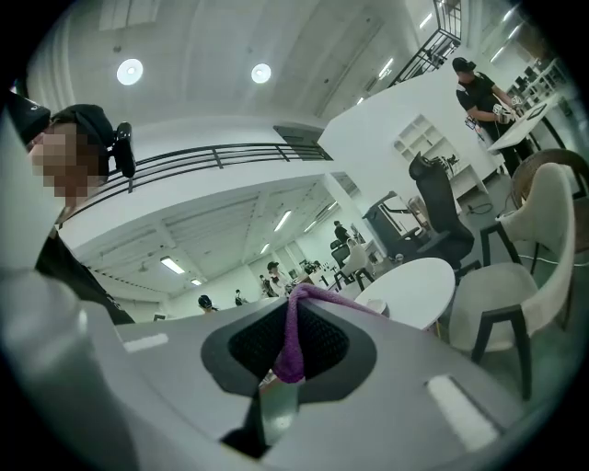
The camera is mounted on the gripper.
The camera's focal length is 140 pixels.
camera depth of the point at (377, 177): 2.99 m
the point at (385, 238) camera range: 2.21 m
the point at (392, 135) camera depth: 2.32 m
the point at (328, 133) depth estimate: 3.56 m
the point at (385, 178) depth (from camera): 2.86 m
